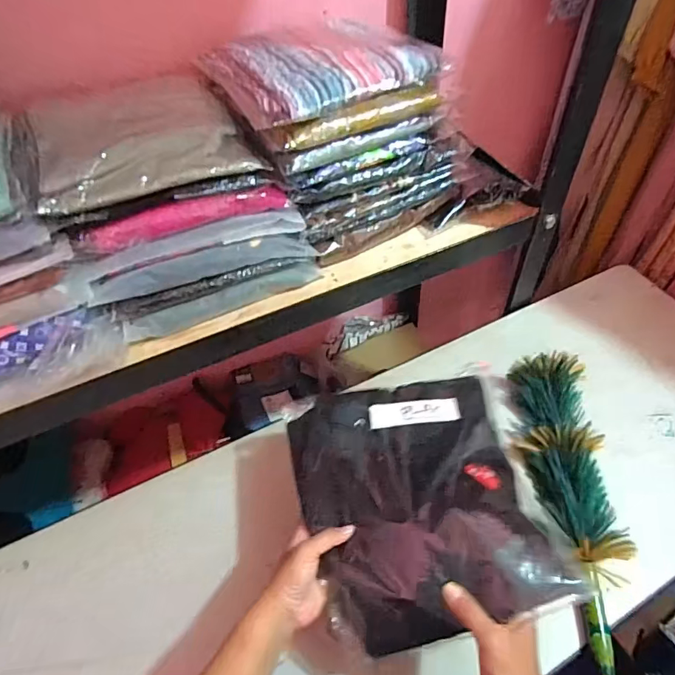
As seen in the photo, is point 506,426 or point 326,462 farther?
point 506,426

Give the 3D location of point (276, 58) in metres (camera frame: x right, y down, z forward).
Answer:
(-0.076, -0.359, 0.622)

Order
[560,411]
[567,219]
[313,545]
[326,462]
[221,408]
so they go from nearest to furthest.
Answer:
[313,545] < [326,462] < [560,411] < [567,219] < [221,408]

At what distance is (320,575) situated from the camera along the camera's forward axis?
47.8 cm

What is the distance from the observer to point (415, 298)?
1316mm

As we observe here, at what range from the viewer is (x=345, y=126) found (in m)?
0.584

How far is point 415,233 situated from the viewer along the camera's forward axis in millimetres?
740

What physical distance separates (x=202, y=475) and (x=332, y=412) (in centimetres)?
22.4

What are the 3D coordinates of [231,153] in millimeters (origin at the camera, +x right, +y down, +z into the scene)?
(-124, -219, 578)

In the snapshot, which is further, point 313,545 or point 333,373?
point 333,373

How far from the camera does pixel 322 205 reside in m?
0.645

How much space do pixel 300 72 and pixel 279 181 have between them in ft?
0.431

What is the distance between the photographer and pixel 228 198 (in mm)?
589

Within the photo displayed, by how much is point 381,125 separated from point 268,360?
79.8 centimetres

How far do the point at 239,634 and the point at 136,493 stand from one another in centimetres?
31.9

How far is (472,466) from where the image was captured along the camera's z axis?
493 mm

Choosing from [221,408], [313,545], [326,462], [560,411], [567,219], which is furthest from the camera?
[221,408]

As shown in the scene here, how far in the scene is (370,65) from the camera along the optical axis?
57.0cm

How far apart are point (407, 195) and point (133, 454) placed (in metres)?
0.909

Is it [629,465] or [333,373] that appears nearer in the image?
[629,465]

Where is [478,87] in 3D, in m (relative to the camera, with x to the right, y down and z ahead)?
(0.302, -0.528, 0.986)

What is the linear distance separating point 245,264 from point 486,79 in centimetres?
70.3

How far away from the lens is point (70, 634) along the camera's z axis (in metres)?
0.568
